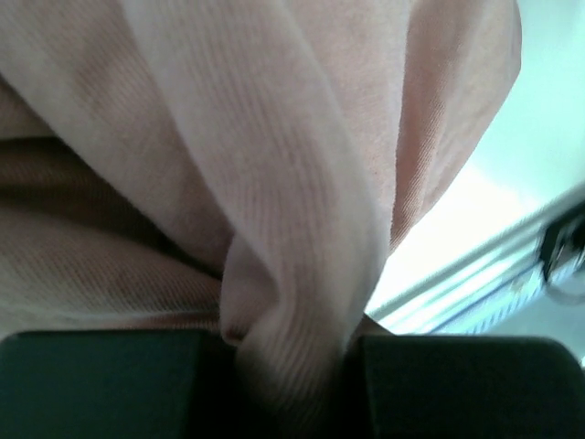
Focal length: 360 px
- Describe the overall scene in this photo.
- A close-up from a gripper shows a bunched piece of dusty-pink fabric between two dark fingers at the bottom. Behind it is a pale, bright surface, with a blurry light-coloured strip and a dark object at the right.
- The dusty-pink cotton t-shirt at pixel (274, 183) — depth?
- 0.071 m
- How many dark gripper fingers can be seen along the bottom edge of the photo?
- Two
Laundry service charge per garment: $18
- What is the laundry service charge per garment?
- $18
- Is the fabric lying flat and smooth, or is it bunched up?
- The fabric is bunched up into folds.
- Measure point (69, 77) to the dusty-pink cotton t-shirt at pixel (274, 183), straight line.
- 0.050 m
